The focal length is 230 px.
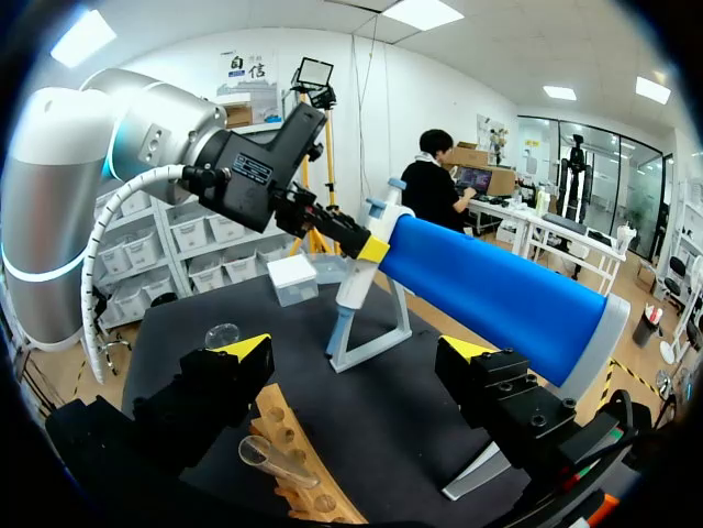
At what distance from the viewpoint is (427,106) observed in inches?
103.15

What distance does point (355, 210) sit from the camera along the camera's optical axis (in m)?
2.62

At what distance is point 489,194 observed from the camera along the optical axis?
2.59m

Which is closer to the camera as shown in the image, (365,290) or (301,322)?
(365,290)

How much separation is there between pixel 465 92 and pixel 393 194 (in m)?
4.13

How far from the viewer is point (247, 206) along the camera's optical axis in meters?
0.16

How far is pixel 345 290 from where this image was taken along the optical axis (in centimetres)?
24.8

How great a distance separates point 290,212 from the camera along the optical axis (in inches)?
6.70

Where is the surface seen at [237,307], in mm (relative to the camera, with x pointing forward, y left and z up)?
(530, 303, -130)

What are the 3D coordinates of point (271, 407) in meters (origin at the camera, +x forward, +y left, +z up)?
(0.217, 0.099, -0.176)

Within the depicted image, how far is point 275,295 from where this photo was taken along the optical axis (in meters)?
0.58

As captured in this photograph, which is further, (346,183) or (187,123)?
(346,183)

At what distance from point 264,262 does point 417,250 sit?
197.1 cm

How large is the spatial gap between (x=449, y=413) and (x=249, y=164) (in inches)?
15.36

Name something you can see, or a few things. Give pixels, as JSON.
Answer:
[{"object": "test tube", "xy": [268, 458]}]

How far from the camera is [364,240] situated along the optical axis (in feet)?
0.66

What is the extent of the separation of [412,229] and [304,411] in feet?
0.99

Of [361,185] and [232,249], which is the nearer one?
[232,249]
